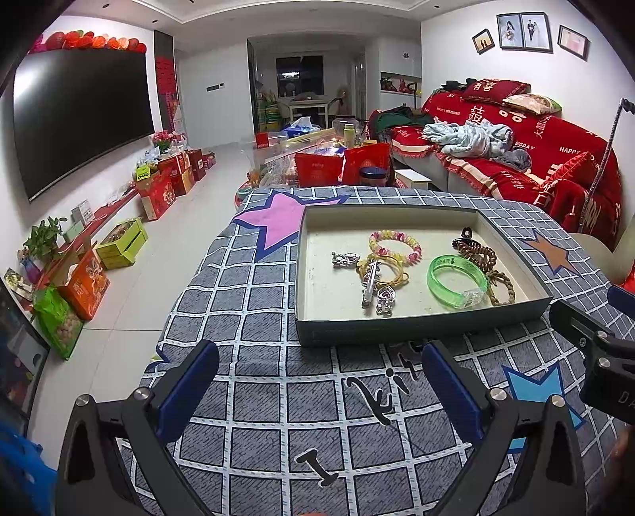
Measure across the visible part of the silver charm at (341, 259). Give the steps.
Actual span ≈ 3.4 cm
Edge pixels: (331, 259), (359, 260)
Span in pixels = sqrt((359 - 331)^2 + (260 - 259)^2) = 28 px
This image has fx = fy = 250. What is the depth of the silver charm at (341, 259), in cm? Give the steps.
Depth = focal length * actual span / span in pixels = 250 * 3.4 / 28 = 30.4 cm
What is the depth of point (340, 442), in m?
0.143
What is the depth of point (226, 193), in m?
2.083
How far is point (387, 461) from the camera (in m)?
0.129
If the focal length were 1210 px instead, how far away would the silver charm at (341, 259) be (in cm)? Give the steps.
Depth = focal length * actual span / span in pixels = 1210 * 3.4 / 28 = 146.9 cm
